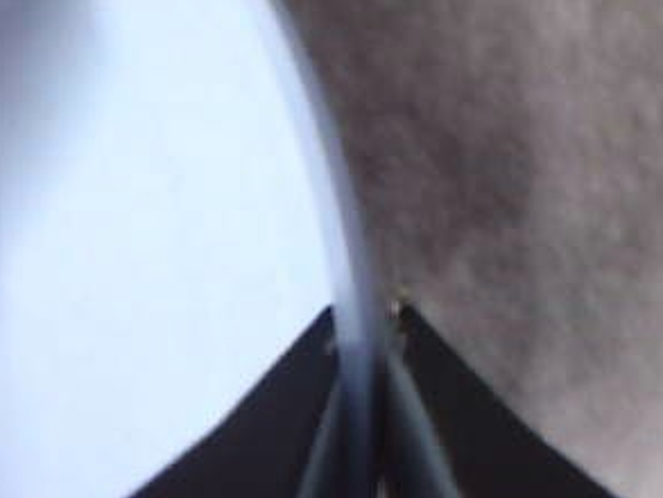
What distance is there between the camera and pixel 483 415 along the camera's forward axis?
0.101m

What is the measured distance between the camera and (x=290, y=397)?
0.343ft

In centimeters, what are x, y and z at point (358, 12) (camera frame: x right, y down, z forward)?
(0.6, -5.0, 21.1)

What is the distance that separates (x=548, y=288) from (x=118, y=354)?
7.8cm

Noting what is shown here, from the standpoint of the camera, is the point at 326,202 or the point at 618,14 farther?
the point at 618,14

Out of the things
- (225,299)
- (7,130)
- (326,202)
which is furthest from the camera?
(7,130)

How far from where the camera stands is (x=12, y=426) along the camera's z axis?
0.199m

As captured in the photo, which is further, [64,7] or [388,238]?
[388,238]

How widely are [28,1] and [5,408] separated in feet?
0.252

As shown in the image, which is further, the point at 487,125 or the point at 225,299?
the point at 487,125

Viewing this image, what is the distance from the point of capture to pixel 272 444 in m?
0.095

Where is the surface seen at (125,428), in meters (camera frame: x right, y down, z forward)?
(-0.035, 0.031, 0.182)

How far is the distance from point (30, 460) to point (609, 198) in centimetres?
11.7

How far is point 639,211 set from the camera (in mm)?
179

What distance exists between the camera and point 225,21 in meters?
0.150

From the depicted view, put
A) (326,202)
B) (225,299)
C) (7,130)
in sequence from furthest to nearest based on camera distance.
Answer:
(7,130) > (225,299) > (326,202)

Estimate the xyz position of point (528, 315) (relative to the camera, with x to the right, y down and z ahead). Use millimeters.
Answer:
(37, 12, 192)

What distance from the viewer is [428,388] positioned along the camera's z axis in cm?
10.6

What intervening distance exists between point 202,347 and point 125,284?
21 millimetres

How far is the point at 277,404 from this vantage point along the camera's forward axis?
0.339ft

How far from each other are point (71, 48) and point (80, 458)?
0.073 metres

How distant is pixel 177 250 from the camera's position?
169 mm

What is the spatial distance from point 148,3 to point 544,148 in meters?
0.077
